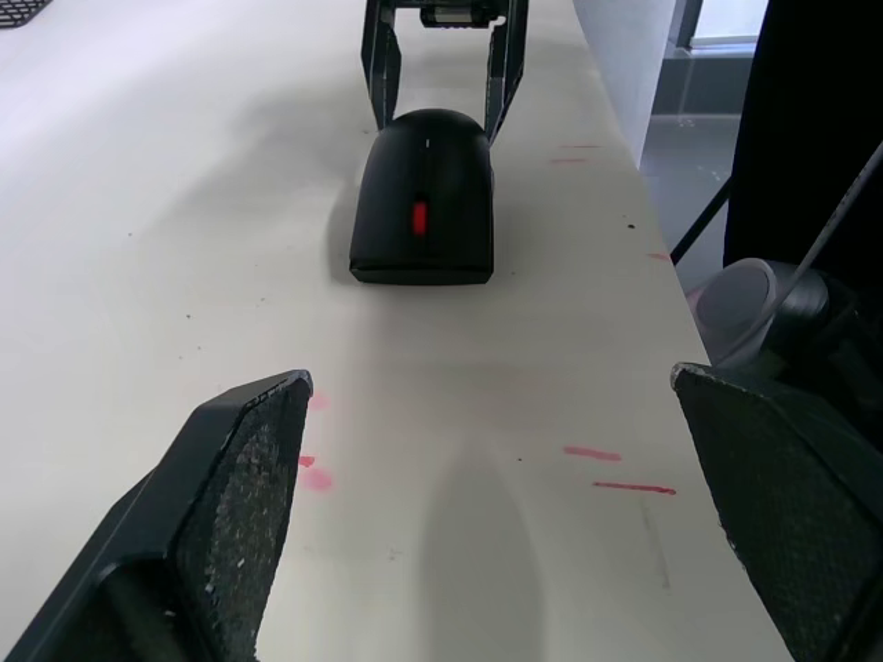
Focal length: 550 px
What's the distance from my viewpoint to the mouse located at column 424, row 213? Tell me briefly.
The depth of the mouse located at column 424, row 213 is 22.1 cm.

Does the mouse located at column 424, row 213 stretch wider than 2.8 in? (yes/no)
no

